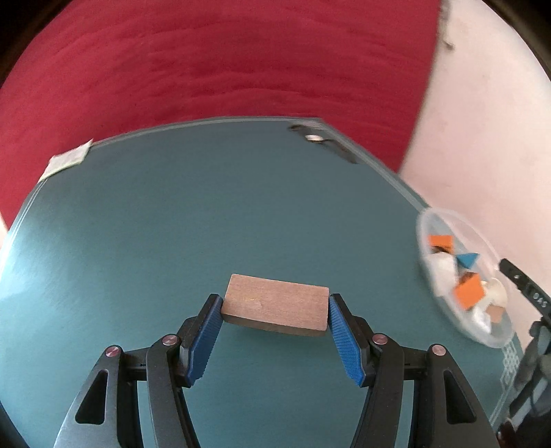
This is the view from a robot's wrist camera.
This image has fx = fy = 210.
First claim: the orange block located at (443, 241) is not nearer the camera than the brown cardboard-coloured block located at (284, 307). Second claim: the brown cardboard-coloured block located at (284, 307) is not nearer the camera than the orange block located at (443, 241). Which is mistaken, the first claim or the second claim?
the second claim
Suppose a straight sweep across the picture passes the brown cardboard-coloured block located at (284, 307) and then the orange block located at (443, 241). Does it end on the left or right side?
right
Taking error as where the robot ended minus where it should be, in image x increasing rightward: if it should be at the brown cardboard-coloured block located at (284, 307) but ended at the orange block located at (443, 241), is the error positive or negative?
positive
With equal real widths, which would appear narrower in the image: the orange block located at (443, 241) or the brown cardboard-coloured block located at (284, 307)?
the orange block
